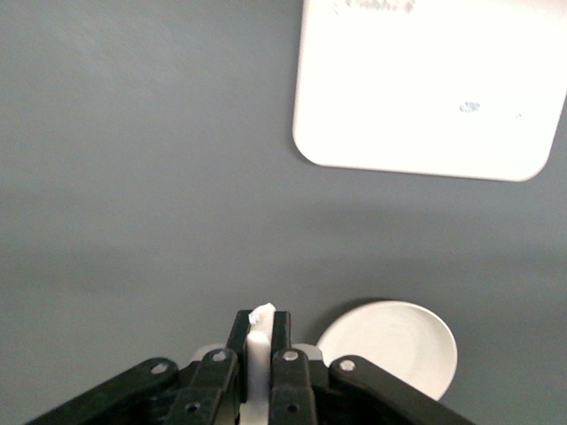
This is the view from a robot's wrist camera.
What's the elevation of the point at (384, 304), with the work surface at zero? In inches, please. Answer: 0.6
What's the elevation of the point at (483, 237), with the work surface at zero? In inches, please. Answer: 0.0
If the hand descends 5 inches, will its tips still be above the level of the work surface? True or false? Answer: True
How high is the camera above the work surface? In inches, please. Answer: 15.8
